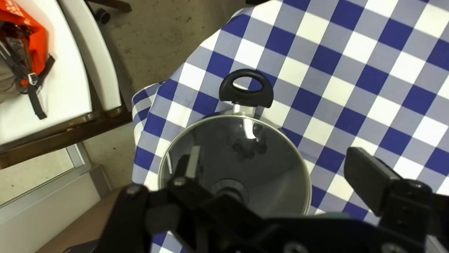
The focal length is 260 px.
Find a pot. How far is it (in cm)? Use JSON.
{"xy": [245, 163], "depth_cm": 40.5}
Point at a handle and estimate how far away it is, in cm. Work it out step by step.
Location: (253, 98)
Opposite edges: (221, 82), (273, 92)
Apparent size = √((273 − 221)² + (92 − 82)²) = 53 px
True size ≈ 7.7 cm
Distance = focal length × true size / apparent size = 260 × 7.7 / 53 = 37.8 cm
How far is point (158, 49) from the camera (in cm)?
124.8
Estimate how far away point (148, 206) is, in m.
0.102
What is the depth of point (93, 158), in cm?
141.1
